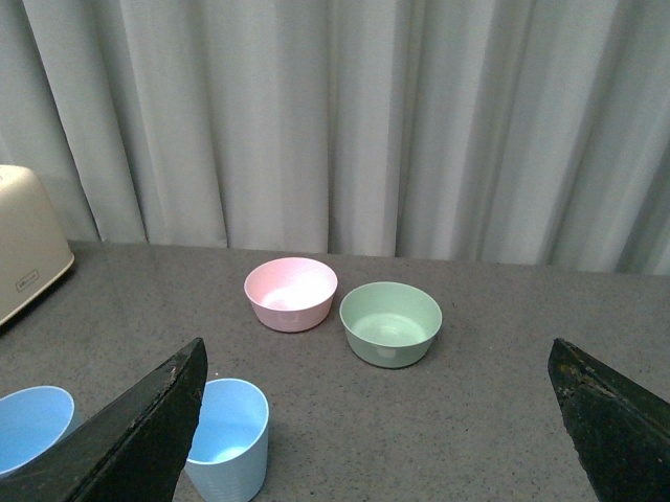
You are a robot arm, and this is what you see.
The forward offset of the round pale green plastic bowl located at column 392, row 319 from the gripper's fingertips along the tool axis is 0.348 meters.
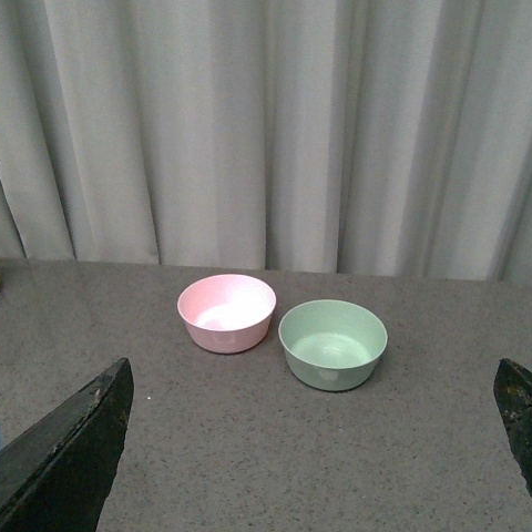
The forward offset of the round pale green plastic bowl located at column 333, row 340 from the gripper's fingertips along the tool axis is 0.345 meters.
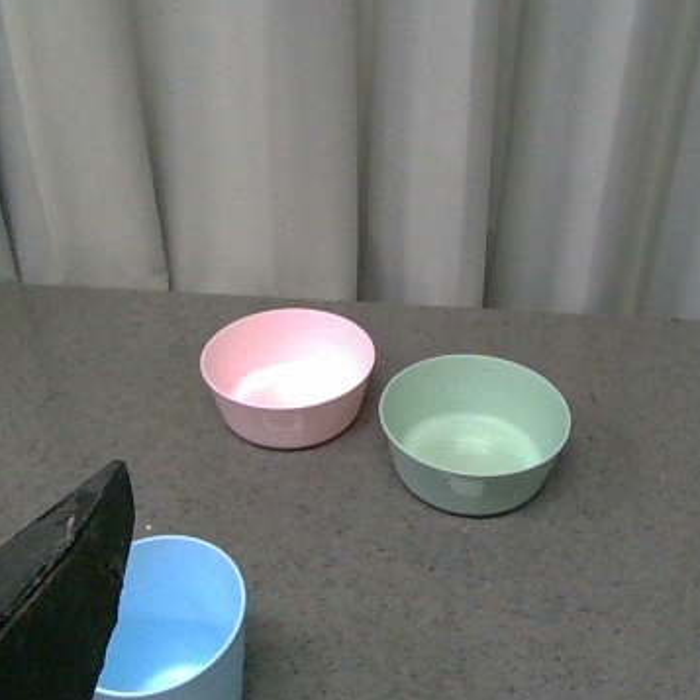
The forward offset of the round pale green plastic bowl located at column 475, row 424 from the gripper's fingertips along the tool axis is 0.349 meters.
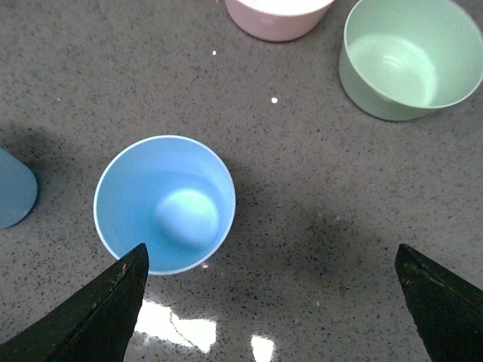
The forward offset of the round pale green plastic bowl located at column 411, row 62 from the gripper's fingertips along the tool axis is 0.232 meters.
